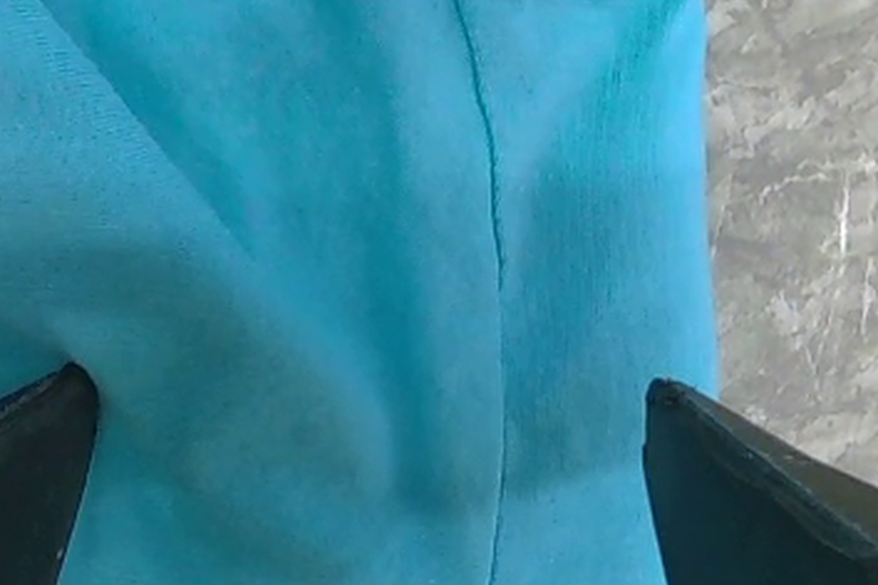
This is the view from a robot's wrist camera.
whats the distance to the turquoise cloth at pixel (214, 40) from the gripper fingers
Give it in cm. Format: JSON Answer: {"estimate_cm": 5.7}
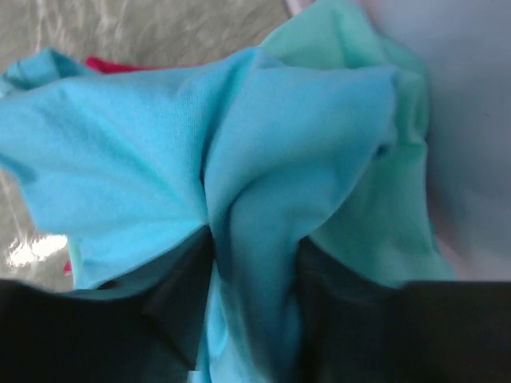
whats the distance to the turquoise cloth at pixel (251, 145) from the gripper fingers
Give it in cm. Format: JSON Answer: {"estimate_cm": 4.8}
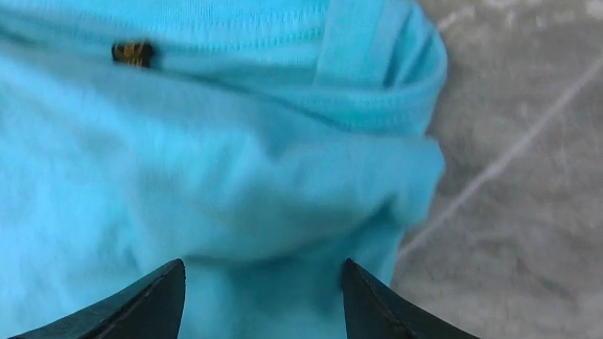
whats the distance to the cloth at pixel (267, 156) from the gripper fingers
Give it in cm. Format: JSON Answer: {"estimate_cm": 4.6}
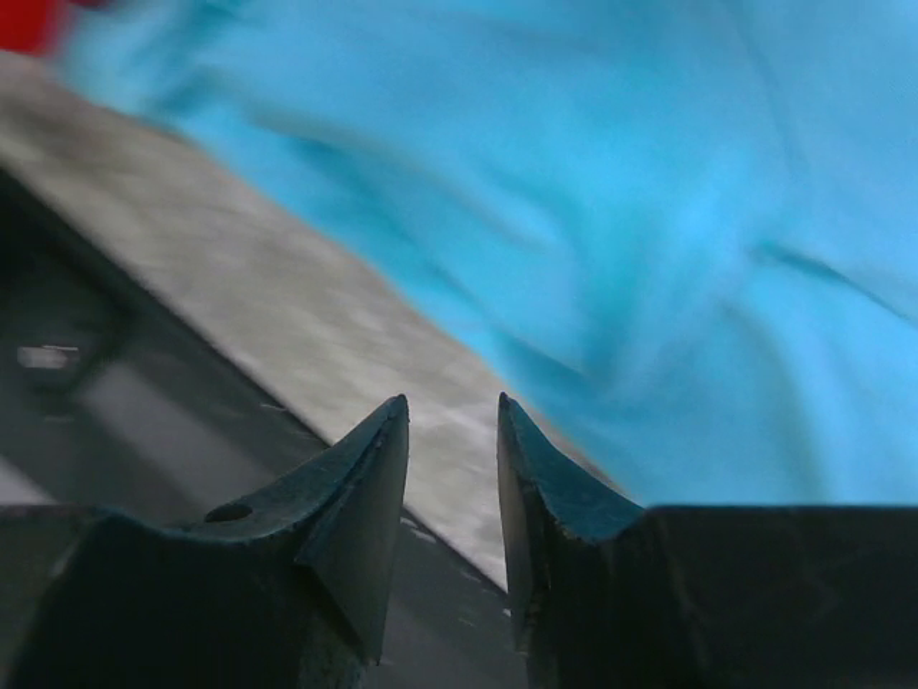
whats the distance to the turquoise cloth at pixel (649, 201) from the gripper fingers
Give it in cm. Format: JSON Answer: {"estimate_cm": 10.4}
